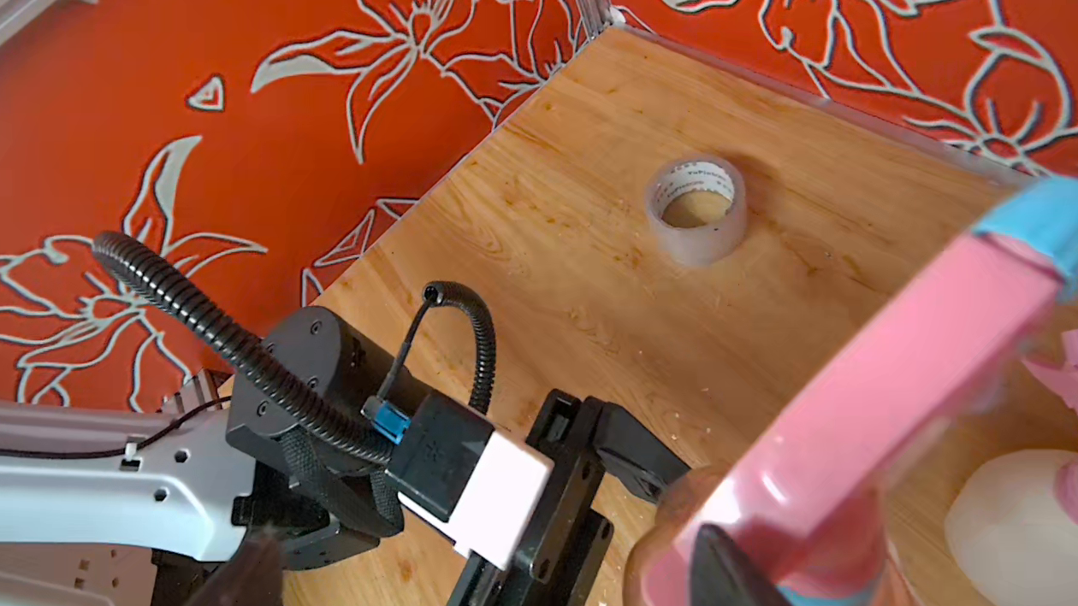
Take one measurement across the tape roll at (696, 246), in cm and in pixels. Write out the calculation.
True size ≈ 10.5 cm
Edge pixels: (684, 159), (713, 262)
Size in the image = √((713 − 684)² + (262 − 159)²) = 107 px
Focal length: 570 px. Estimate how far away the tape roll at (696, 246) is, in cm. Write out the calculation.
Depth = focal length × true size ÷ size in the image = 570 × 10.5 ÷ 107 = 55.9 cm
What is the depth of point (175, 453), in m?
0.288
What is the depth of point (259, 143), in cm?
68.1
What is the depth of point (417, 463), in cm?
18.7
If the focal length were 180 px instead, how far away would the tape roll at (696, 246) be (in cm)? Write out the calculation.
Depth = focal length × true size ÷ size in the image = 180 × 10.5 ÷ 107 = 17.7 cm
